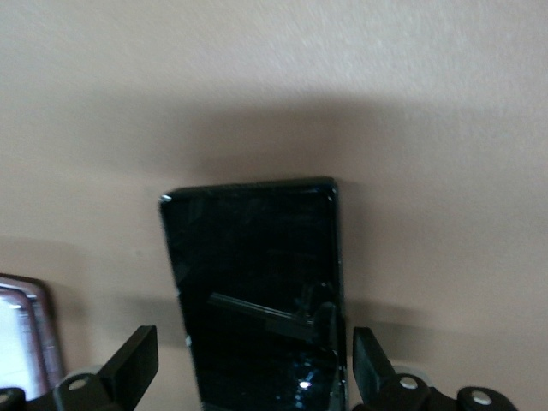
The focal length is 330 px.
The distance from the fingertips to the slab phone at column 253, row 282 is 5 cm.
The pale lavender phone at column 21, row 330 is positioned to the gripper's left.
